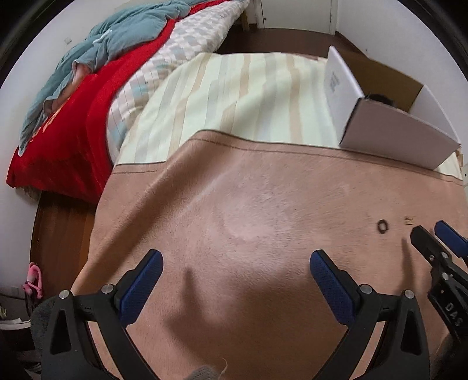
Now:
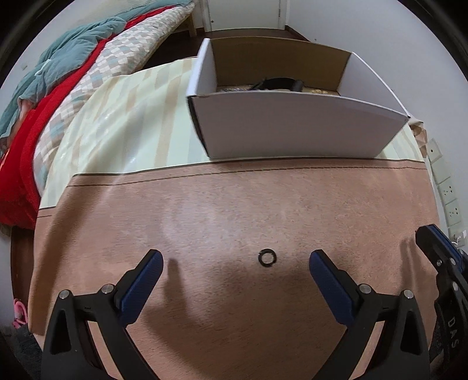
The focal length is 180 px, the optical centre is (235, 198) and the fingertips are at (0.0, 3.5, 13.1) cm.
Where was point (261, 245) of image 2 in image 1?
[378, 216]
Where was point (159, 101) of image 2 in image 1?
[287, 86]
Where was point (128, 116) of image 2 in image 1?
[262, 90]
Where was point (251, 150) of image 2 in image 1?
[370, 147]
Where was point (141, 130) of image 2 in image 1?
[273, 106]
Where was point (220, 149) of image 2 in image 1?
[351, 142]
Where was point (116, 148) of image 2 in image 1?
[251, 115]
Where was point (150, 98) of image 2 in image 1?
[278, 80]
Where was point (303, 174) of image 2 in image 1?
[397, 172]
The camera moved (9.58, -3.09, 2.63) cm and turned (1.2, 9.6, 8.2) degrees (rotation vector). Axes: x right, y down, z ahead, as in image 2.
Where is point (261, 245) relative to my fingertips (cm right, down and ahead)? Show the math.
Match in image 1: (378, 216)
Lens distortion: too large to triangulate
Estimated depth ≈ 12.6 cm
Right of the camera = (x − centre x) × depth / focal length = (261 − 235) × 12.6 / 180 = 1.8 cm
Down from the camera = (y − centre y) × depth / focal length = (245 − 198) × 12.6 / 180 = 3.3 cm
From the fingertips = (right, down, depth) − fingertips = (1.8, 3.3, 12.6) − (0.0, 3.5, 13.1) = (1.8, -0.2, -0.5) cm
Would the fingertips close on that exact spot? yes
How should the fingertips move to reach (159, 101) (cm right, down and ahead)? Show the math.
Match in image 1: (287, 86)
Lens distortion: too large to triangulate
Estimated depth ≈ 16.9 cm
Right of the camera ≈ -8.6 cm
Down from the camera ≈ -10.9 cm
From the fingertips = (right, down, depth) − fingertips = (-8.6, -10.9, 16.9) − (0.0, 3.5, 13.1) = (-8.6, -14.4, 3.8) cm
Would the fingertips close on that exact spot? no
